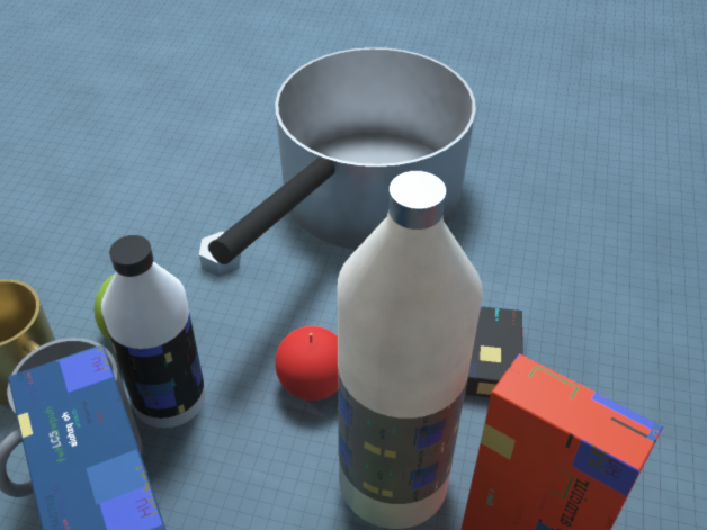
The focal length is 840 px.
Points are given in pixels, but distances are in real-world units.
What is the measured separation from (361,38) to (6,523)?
76.4 centimetres

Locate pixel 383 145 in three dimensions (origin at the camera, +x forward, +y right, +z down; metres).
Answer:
(0.971, 0.034, -0.138)

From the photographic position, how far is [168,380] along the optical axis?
66.5 cm

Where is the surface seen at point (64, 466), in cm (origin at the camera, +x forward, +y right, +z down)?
(44.8, -15.8, 11.0)

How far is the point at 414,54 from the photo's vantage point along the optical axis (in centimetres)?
90.1

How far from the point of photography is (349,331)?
50.4 cm

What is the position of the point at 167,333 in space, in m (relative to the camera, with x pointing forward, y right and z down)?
(0.628, -0.142, 0.052)

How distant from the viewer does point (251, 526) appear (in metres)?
0.65

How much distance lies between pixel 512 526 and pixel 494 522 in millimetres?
16

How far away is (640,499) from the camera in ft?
2.21

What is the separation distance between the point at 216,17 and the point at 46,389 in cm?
81.3

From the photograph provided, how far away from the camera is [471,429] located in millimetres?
714

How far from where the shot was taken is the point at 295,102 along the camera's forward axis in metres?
0.90

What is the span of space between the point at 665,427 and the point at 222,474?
1.225 feet

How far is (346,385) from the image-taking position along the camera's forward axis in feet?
1.81

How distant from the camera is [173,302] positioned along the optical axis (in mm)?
626
